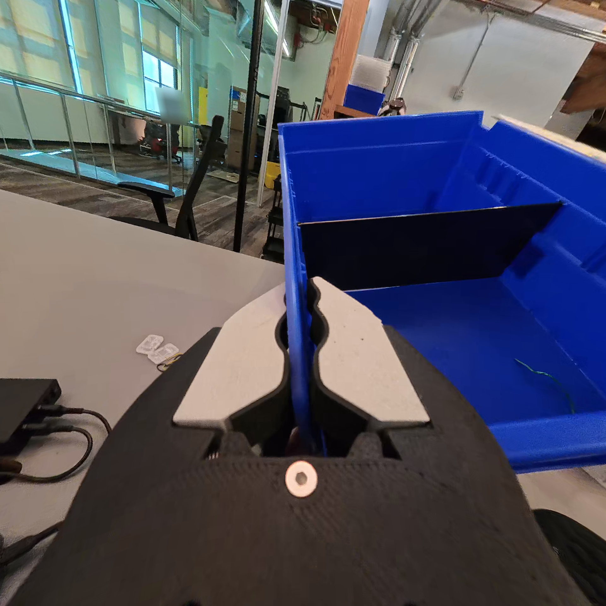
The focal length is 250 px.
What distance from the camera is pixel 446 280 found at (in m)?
0.24

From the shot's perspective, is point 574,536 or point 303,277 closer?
point 303,277

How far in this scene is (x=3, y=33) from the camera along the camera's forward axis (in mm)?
3453

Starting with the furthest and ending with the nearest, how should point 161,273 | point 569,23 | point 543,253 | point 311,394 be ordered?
point 569,23
point 161,273
point 543,253
point 311,394

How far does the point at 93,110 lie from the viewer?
4.36 metres

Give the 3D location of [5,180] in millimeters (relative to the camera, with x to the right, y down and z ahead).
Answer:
(-2972, -1224, 2538)

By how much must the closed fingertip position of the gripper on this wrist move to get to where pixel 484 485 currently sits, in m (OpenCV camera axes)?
(0.036, 0.048, -0.091)

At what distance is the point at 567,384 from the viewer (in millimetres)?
172

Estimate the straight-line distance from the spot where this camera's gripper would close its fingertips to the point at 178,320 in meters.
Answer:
0.36

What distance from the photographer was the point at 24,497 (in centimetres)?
20.8

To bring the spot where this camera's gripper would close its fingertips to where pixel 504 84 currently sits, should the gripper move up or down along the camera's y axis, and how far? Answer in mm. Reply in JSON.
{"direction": "up", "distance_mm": 2987}

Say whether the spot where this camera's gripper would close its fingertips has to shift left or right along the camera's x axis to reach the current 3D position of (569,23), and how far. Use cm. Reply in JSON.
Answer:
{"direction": "right", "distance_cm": 323.5}

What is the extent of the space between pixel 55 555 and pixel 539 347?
0.866ft

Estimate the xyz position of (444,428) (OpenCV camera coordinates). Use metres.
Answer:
(0.034, 0.030, 0.061)

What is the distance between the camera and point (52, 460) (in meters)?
0.23

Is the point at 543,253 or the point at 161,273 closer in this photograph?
the point at 543,253

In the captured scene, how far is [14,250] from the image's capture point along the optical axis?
48.7cm

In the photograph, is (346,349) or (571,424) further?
(571,424)

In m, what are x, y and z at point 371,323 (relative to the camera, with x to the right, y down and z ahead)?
(0.025, 0.008, 0.094)

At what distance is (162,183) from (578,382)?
4.73 metres

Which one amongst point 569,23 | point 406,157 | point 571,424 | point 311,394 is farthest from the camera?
point 569,23

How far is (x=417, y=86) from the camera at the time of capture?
3.60 m

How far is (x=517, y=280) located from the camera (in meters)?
0.22

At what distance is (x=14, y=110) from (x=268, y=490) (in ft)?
18.57

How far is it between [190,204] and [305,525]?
1013 millimetres

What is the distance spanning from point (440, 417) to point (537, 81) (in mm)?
5518

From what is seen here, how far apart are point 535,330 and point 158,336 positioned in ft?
1.45
